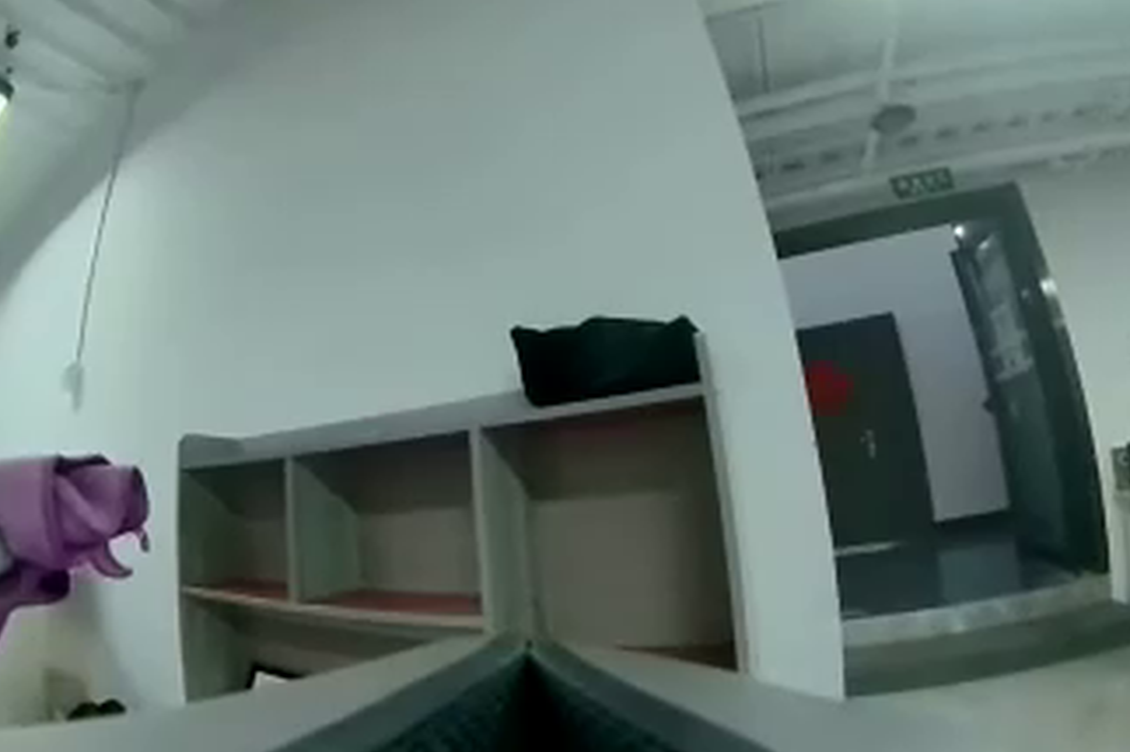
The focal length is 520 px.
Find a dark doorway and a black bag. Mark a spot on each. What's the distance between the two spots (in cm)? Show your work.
Dark doorway: pixel (862, 410), depth ≈ 328.1 cm
Black bag: pixel (589, 362), depth ≈ 59.0 cm
Difference in the image plane ≈ 229.1 cm
Depth difference = 328.1 - 59.0 = 269.1 cm
Total distance = √(difference in the image plane² + depth difference²) = √(229.1² + 269.1²) = 353.4 cm
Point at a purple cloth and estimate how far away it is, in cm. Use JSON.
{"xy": [54, 508], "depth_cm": 17.6}
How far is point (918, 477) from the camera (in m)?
3.042
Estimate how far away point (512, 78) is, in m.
0.841
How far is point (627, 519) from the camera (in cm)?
62.0
